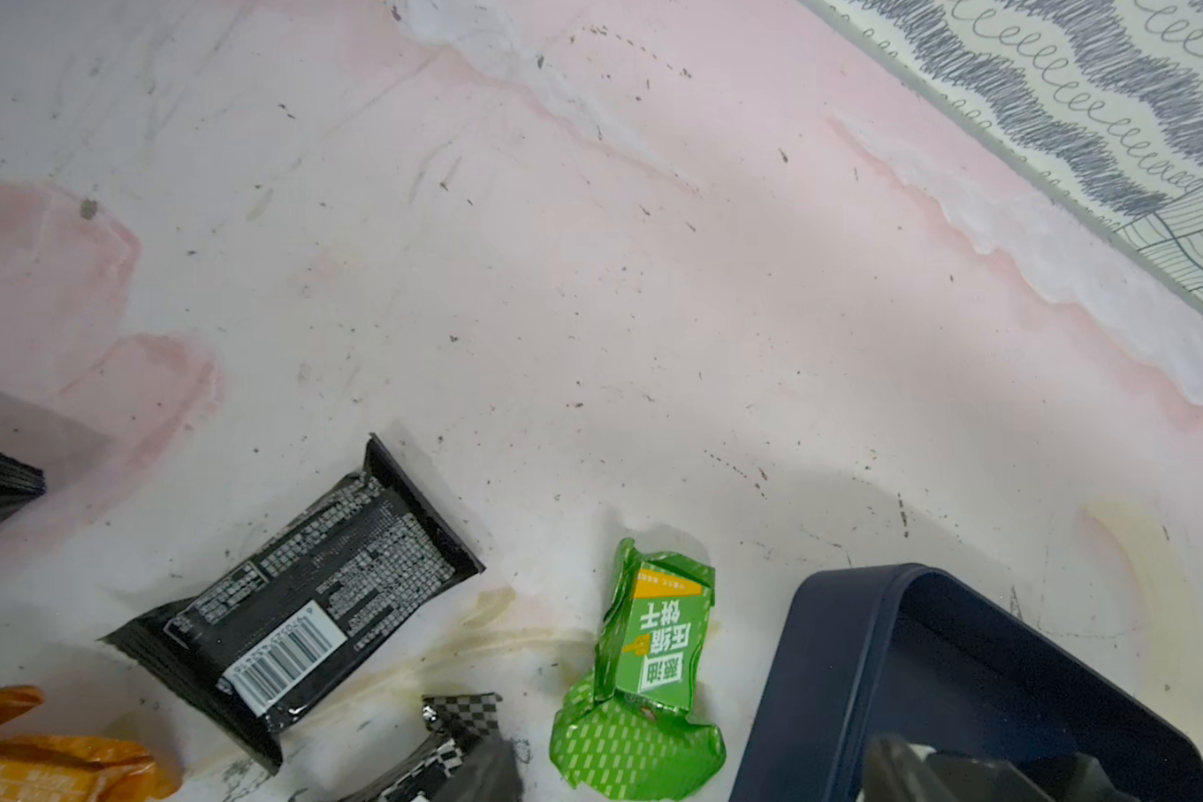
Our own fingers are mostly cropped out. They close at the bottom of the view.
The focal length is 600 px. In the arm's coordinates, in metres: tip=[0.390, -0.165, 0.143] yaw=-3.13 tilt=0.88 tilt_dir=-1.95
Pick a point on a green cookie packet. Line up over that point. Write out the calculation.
Green cookie packet: at (628, 744)
Spot straight below the gripper: (532, 709)
Offset right in the image ≈ 0.026 m
Offset up in the image ≈ -0.008 m
Image right, in the arm's axes = (cos(yaw), sin(yaw)) = (cos(-3.13), sin(-3.13)) = (-1.000, -0.012)
Image up, in the arm's axes = (-sin(yaw), cos(yaw)) = (0.012, -1.000)
Move = offset right × image right + offset up × image up = 0.026 × (-1.000, -0.012) + (-0.008) × (0.012, -1.000) = (-0.026, 0.008) m
Target = tip + move = (0.390, -0.165) + (-0.026, 0.008) = (0.364, -0.157) m
Distance to move = √((-0.026)² + 0.008²) = 0.027 m
Already lined up (within 0.02 m)? 0.027 ≥ 0.02, so no
